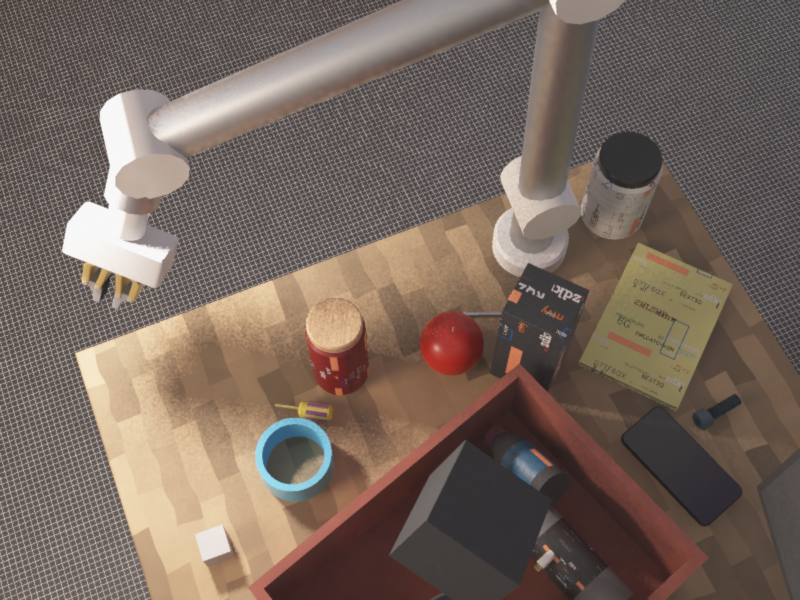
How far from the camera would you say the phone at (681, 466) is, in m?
roughly 1.29 m
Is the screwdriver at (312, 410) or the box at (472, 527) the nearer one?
the box
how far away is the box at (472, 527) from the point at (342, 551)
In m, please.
roughly 0.25 m
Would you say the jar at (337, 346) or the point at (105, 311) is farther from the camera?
the point at (105, 311)
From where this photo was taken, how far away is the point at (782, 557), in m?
roughly 1.14 m
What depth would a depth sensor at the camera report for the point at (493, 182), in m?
roughly 2.50 m
